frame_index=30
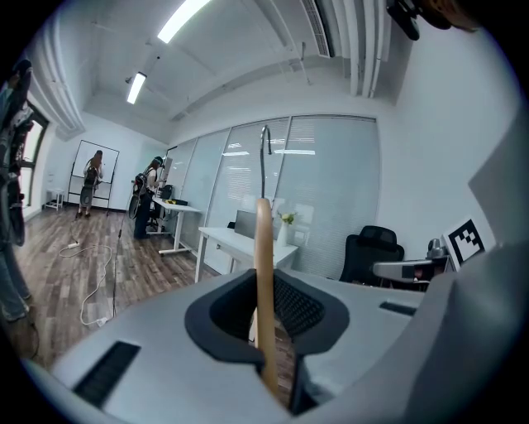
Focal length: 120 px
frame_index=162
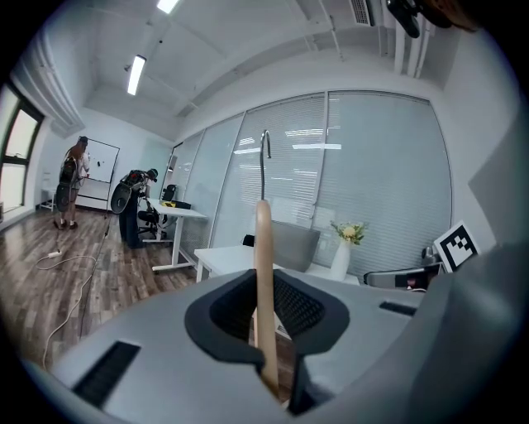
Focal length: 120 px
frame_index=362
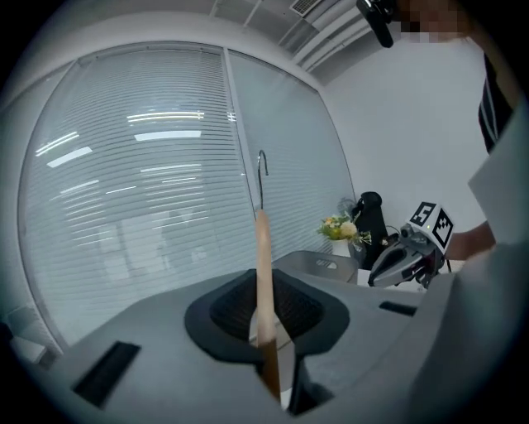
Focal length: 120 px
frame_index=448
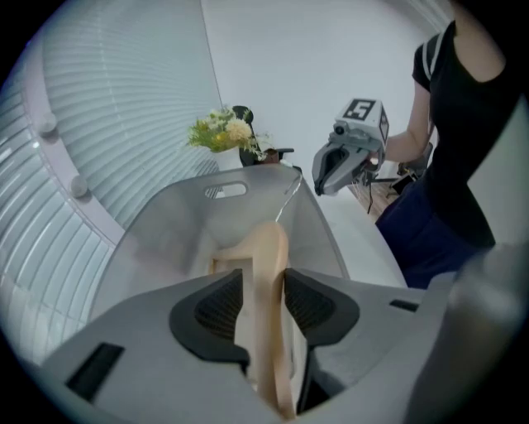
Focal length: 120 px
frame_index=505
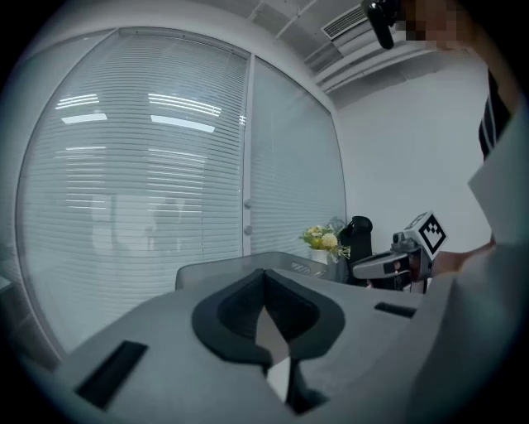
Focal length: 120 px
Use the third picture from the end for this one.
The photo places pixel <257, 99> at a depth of 59 cm.
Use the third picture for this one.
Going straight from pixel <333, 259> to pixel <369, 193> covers 106 cm.
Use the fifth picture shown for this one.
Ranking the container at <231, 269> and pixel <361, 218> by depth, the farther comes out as pixel <361, 218>.
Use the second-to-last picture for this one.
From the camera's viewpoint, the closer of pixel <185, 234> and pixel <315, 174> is pixel <315, 174>.
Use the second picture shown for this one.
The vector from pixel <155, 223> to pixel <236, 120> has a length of 244 cm.
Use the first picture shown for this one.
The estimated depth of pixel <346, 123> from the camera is 119 cm.
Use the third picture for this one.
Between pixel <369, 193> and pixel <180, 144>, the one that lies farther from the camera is pixel <369, 193>.
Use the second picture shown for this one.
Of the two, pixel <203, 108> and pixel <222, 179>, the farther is pixel <203, 108>.
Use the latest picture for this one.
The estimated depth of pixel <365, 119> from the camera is 105 cm.
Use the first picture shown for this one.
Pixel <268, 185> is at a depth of 154 cm.
